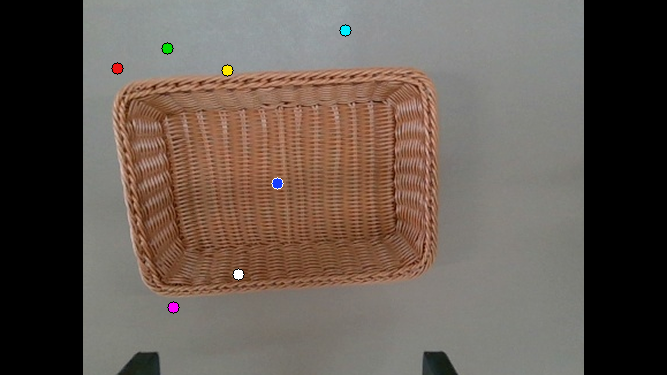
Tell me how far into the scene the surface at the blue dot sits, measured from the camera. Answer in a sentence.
Along the camera's viewing axis, the surface at the blue dot is 21.5 inches out.

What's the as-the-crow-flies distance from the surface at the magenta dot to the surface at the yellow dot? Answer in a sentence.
Taking depth into account, the surface at the magenta dot and the surface at the yellow dot are 12.2 inches apart.

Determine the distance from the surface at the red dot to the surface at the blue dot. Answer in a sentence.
As the crow flies, the surface at the red dot to the surface at the blue dot is 8.9 inches.

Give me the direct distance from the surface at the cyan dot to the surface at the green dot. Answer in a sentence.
The segment joining the surface at the cyan dot and the surface at the green dot has a length of 8.1 inches.

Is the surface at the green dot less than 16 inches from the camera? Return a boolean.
False

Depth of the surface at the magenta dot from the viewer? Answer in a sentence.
The surface at the magenta dot is at a depth of 22.5 inches.

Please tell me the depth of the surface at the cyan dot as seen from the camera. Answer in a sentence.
From where the picture was taken, the surface at the cyan dot is about 20.4 inches away.

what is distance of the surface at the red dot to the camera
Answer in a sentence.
Along the camera's viewing axis, the surface at the red dot is 19.8 inches out.

